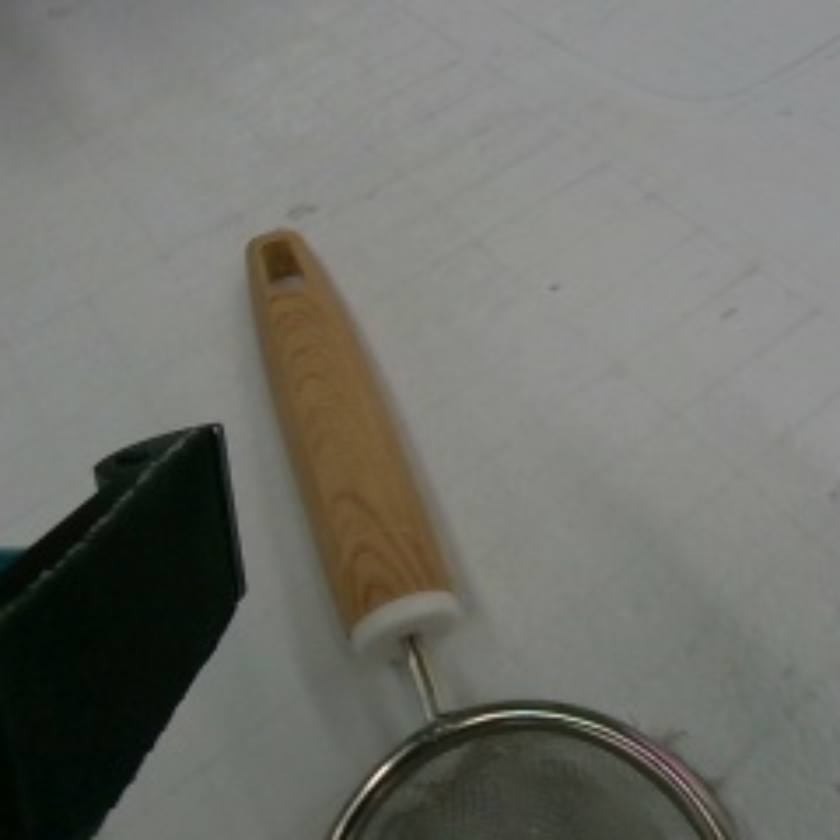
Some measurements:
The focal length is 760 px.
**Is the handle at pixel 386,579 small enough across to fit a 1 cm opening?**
No.

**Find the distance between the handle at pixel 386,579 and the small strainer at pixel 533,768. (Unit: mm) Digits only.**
41

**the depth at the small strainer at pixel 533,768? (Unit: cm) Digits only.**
13.0

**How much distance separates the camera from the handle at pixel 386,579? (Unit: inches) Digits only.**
5.4

